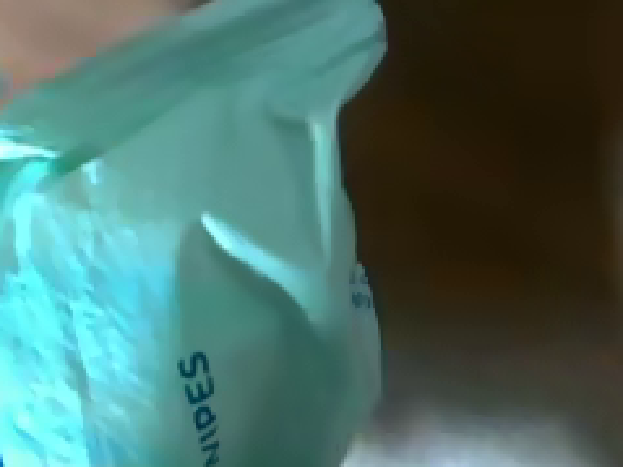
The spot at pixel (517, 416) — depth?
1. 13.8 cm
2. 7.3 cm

1

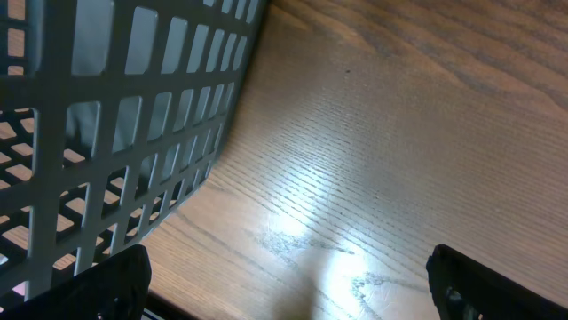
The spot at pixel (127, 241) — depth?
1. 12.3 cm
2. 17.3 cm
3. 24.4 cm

2

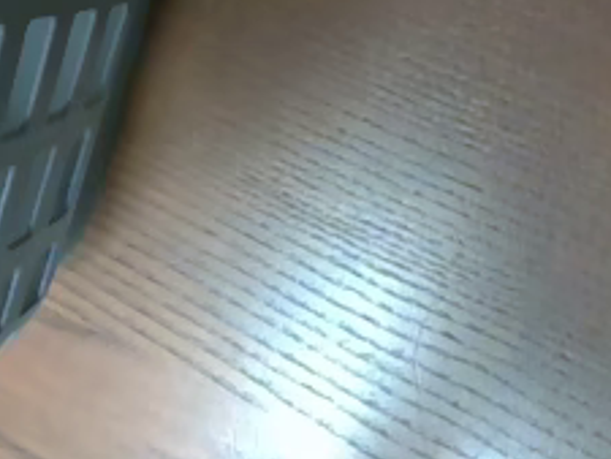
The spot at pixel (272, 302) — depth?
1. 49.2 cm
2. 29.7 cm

2

